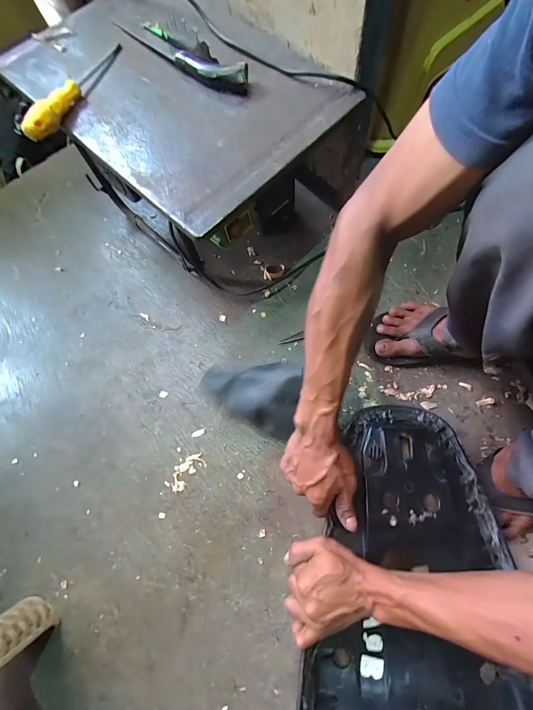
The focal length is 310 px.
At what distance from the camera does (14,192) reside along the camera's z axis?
0.760m

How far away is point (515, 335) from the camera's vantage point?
0.237 m

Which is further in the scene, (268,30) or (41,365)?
(41,365)

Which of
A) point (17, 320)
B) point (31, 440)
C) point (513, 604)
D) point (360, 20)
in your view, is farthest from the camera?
point (17, 320)

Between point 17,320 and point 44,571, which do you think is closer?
point 44,571

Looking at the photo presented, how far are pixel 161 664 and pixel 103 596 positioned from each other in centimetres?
13.1

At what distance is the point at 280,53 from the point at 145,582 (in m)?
0.825

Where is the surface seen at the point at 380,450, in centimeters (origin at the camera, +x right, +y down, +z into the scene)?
(17.6, 14.8, 45.3)

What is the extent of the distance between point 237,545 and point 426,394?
41.5 centimetres

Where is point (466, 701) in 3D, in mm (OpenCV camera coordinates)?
(252, 435, 351)

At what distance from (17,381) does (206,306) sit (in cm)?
38.6

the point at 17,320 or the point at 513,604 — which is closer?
the point at 513,604

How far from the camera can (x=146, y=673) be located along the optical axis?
435 millimetres

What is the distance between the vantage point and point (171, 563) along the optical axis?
0.483 meters

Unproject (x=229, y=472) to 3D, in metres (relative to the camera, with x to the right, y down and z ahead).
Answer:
(-0.060, 0.204, 0.521)

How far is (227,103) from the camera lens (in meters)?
0.450

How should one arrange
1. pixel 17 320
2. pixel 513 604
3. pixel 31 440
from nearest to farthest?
pixel 513 604 < pixel 31 440 < pixel 17 320

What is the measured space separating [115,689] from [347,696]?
330mm

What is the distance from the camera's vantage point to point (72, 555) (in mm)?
500

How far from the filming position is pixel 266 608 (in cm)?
45.5

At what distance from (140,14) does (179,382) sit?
0.613m

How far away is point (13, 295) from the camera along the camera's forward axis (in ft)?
2.218

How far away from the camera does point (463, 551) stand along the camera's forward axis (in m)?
0.409
